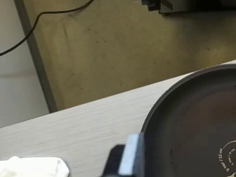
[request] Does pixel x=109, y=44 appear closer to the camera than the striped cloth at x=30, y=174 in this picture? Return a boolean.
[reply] false
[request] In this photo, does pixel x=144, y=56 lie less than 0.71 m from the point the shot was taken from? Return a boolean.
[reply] false
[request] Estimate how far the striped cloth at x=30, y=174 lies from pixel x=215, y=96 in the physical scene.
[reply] approximately 0.378 m
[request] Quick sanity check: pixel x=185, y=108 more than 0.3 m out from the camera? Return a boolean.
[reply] true
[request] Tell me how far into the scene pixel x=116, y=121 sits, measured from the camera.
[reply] approximately 0.606 m
